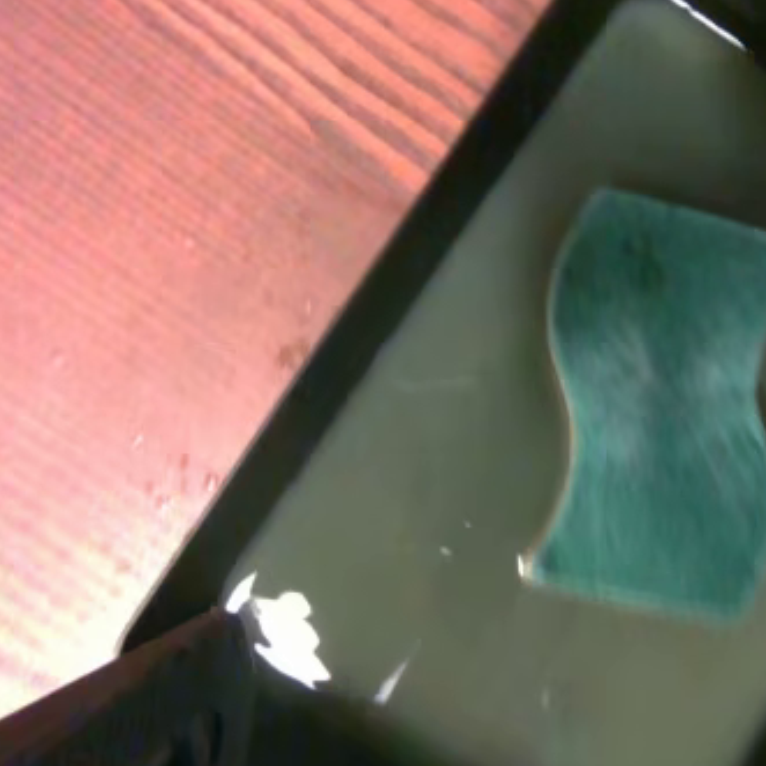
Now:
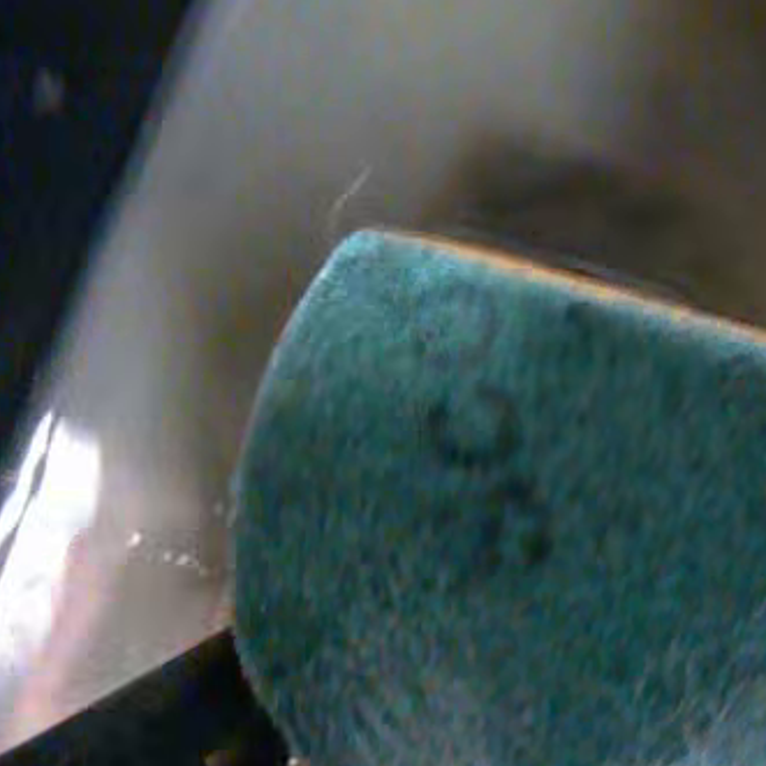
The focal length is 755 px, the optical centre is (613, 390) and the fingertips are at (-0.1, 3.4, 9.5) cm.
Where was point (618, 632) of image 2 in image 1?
[682, 310]
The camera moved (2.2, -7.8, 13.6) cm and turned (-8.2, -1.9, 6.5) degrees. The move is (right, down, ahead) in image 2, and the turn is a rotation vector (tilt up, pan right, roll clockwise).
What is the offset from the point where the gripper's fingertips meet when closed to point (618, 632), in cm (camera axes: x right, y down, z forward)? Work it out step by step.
Match in image 1: (682, 310)
Lens distortion: small
Without the rotation = (682, 310) rotated by (8.2, 1.9, -6.5) degrees = (693, 189)
Disparity in y = 189 − 632 = -443 px
Pixels from centre = 189 − 390 = -201 px
Depth = (focal length × move down − pixels from centre × move ahead) ÷ disparity = (755 × (-7.8) − (-201) × 13.6) ÷ (-443) = (-5889 − (-2733.6)) ÷ (-443) = -3155.4 ÷ (-443) = 7.1 cm
Right of the camera = (x − centre x) × depth ÷ focal length = (618 − 613) × 7.1 ÷ 755 = 0.0 cm
Down from the camera = (y − centre y) × depth ÷ focal length = (632 − 390) × 7.1 ÷ 755 = 2.3 cm
Offset = (right, down, depth) − fingertips = (0.0, 2.3, 7.1) − (-0.1, 3.4, 9.5) = (0.1, -1.1, -2.4) cm
Between the fingers? no
